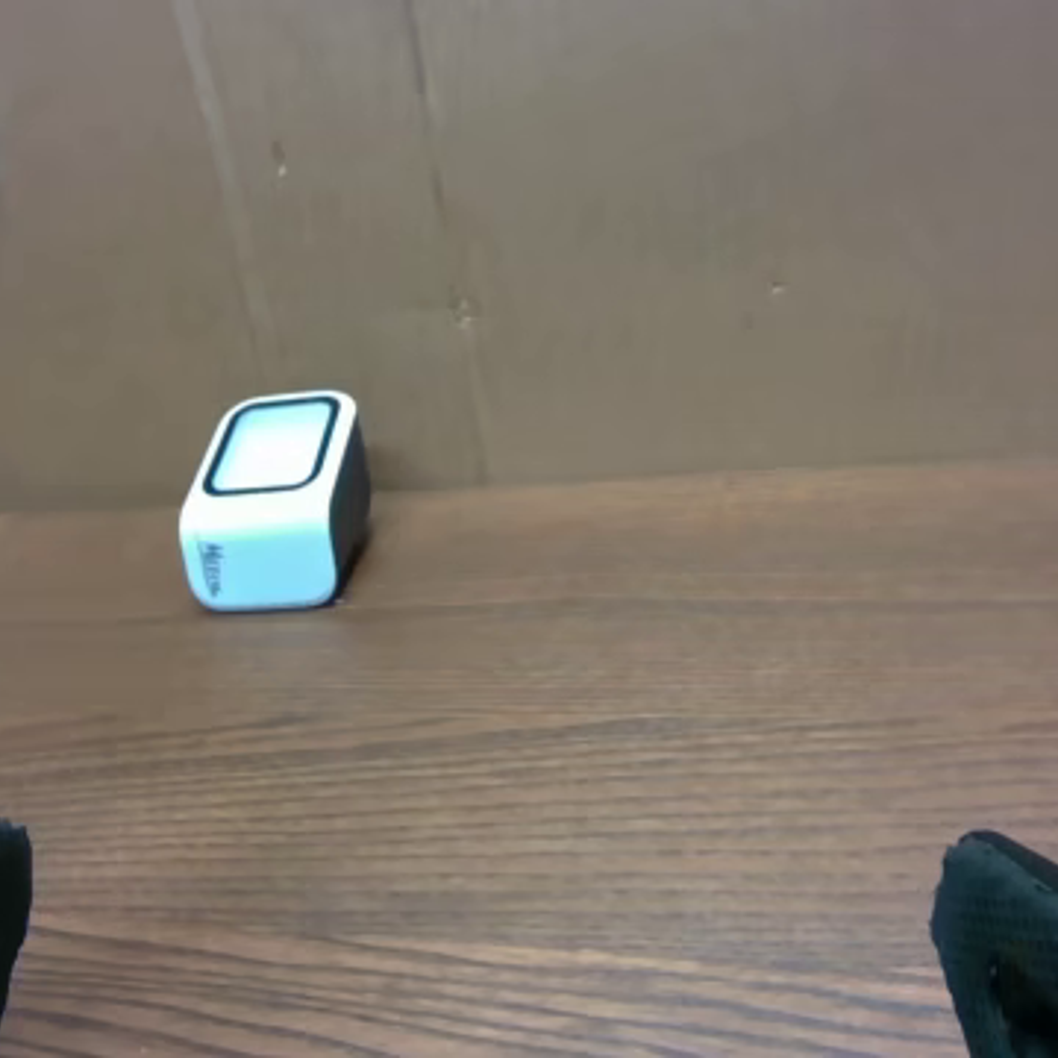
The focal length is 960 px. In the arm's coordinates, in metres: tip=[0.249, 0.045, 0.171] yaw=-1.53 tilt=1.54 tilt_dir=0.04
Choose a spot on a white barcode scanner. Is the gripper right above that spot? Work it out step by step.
White barcode scanner: pixel (274, 512)
Going straight down, the gripper lands: below the picture
Error right in the picture ≈ -0.137 m
Error up in the picture ≈ 0.394 m
Picture right, in the arm's axes = (cos(yaw), sin(yaw)) = (cos(-1.53), sin(-1.53)) = (0.041, -0.999)
Picture up, in the arm's axes = (-sin(yaw), cos(yaw)) = (0.999, 0.041)
Move = error right * picture right + error up * picture up = -0.137 * (0.041, -0.999) + 0.394 * (0.999, 0.041) = (0.388, 0.153) m
Goal = tip + move = (0.249, 0.045) + (0.388, 0.153) = (0.637, 0.198) m
Length of the move = sqrt(0.388^2 + 0.153^2) = 0.417 m
Lined up (within 0.02 m)? 0.417 >= 0.02, so no
